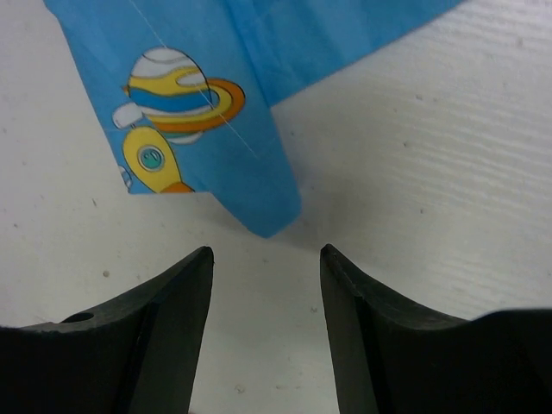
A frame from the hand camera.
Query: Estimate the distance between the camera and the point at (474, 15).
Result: I'd estimate 4.3 in.
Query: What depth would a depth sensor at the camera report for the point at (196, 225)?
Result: The point at (196, 225) sits about 6.8 in away.
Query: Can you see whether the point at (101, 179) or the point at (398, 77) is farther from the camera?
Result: I'd go with the point at (101, 179).
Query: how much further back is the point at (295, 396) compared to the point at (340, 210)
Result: By about 2.0 in.
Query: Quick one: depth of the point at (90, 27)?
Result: Approximately 5.3 in.
